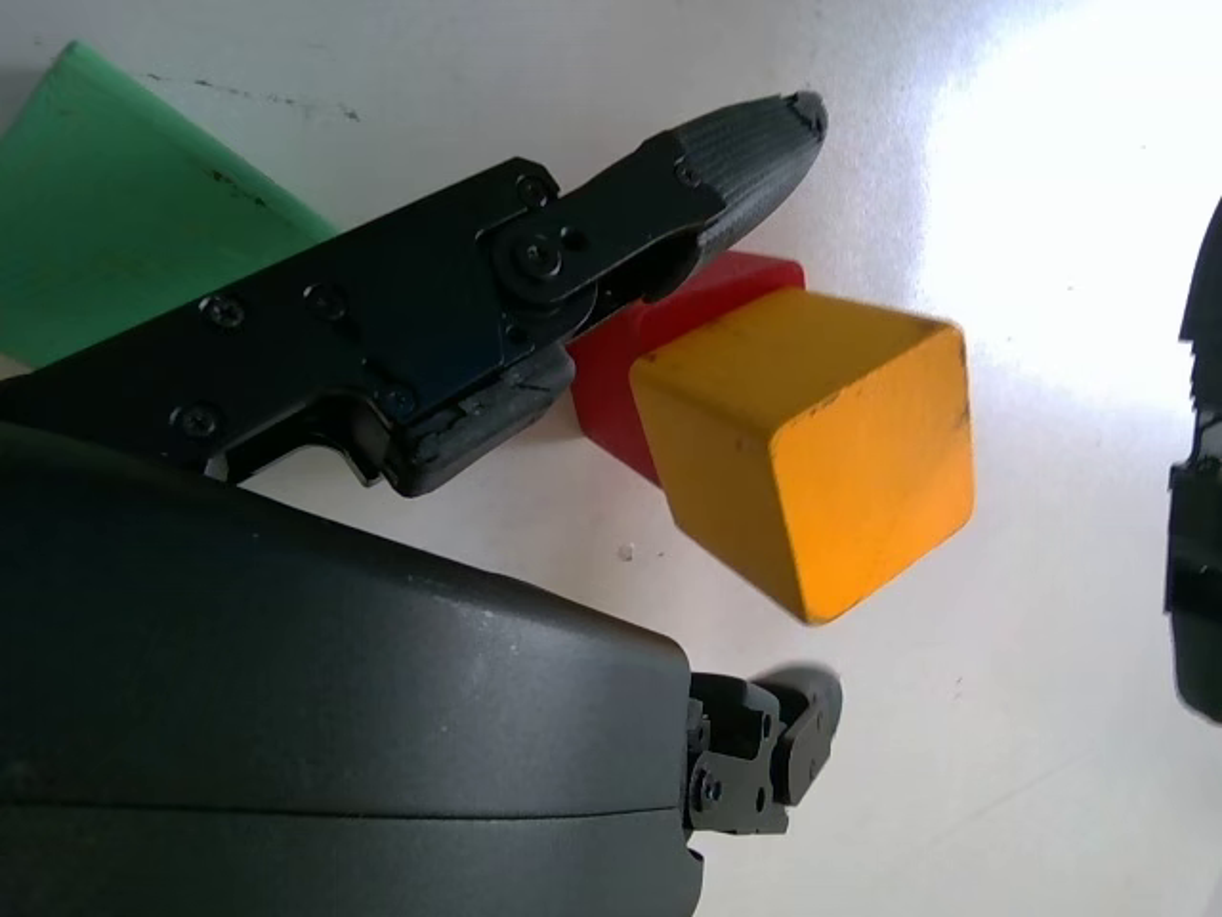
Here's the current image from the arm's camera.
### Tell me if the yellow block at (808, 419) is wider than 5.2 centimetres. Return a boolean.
True

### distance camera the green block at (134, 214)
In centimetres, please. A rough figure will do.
12 centimetres

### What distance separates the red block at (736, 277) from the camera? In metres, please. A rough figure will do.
0.17 metres

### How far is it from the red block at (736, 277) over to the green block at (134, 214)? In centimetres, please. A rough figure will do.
12 centimetres

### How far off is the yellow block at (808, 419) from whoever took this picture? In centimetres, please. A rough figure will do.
13 centimetres

